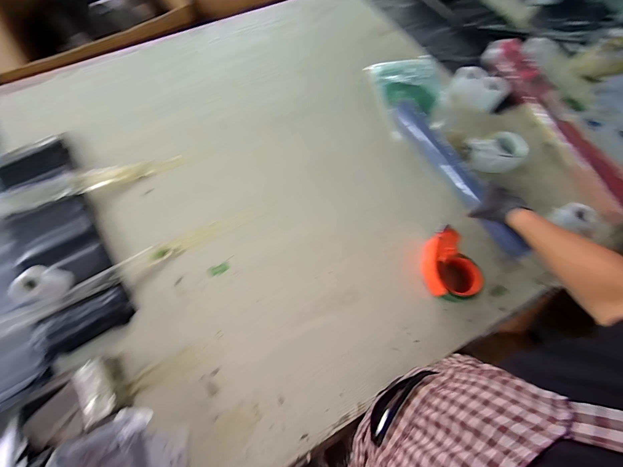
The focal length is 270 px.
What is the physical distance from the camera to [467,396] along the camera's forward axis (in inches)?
10.89

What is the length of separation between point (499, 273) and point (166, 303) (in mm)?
736

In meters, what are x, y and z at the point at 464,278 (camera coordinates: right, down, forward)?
(0.307, 0.091, 0.533)

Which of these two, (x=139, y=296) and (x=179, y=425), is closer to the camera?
(x=179, y=425)

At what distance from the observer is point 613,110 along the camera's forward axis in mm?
684

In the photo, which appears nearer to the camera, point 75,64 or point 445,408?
point 445,408

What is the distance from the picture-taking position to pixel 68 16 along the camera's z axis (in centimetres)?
123.3

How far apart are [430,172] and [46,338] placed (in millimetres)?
893

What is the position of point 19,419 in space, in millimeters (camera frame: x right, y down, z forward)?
(-489, 312, 445)

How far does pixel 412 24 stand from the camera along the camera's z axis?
0.866m

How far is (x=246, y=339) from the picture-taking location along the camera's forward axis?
0.526 metres

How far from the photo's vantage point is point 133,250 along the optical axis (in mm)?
587

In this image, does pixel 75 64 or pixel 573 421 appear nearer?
pixel 573 421

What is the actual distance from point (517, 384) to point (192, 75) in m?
1.078

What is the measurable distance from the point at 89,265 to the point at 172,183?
247 millimetres

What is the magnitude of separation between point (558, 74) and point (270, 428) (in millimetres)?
1183

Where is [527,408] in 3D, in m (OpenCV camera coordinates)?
(0.187, 0.152, 0.231)

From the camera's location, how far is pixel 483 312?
54.8cm

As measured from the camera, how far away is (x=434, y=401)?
312mm

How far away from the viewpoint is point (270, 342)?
0.527 m

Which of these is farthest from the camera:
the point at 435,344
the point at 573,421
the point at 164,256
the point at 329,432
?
the point at 164,256

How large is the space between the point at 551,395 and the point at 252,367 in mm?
444

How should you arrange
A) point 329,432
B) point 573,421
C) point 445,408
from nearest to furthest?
point 573,421, point 445,408, point 329,432
